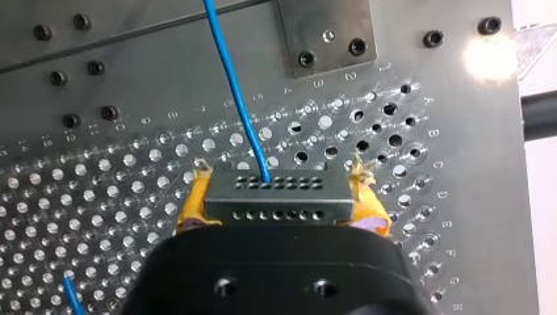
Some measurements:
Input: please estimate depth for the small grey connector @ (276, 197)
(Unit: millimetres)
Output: It's 115 millimetres away.
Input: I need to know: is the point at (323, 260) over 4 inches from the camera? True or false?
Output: false
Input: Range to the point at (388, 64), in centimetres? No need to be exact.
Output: Roughly 24 centimetres from the viewpoint.
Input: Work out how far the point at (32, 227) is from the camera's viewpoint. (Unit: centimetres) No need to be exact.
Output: 31 centimetres or so.
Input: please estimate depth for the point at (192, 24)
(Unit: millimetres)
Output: Looks like 252 millimetres.
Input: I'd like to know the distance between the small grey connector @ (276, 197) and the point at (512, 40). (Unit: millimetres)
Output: About 191 millimetres.
